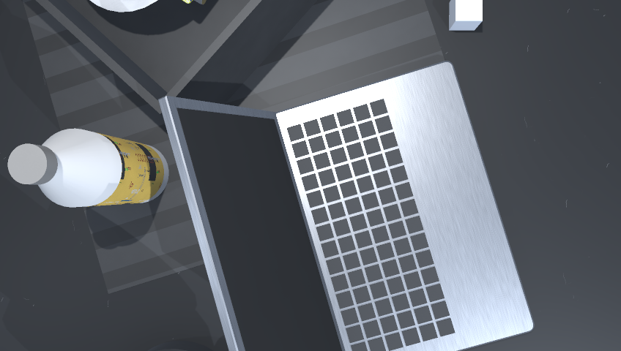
What is the direct line distance between the block located at (465,14) and point (36,26), in cm?
around 49.0cm
Please determine whether the bottle located at (91,169) is closer to the camera than the laptop located at (349,220). Write 1 for yes and 0 for no.
1
How far is the laptop located at (349,220) away from the bottle located at (91,169), in cm?
around 26.1cm
